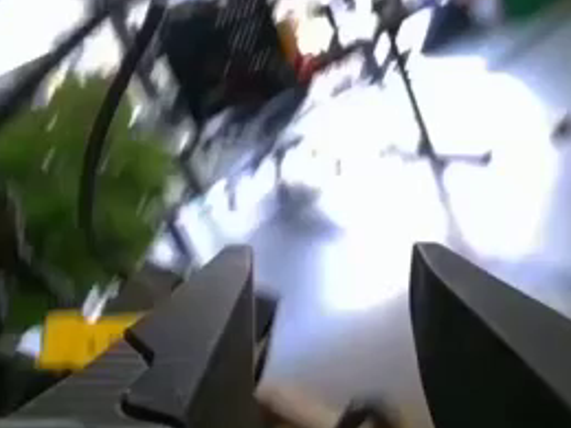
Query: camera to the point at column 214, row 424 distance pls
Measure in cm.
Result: 7.0 cm
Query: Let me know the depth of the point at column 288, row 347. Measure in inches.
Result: 101.3 in
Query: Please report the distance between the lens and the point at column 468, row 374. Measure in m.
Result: 0.084 m
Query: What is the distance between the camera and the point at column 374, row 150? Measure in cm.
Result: 389.8 cm
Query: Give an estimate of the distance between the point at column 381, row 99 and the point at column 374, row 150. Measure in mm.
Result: 389 mm
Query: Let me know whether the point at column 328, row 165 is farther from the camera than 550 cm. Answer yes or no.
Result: No
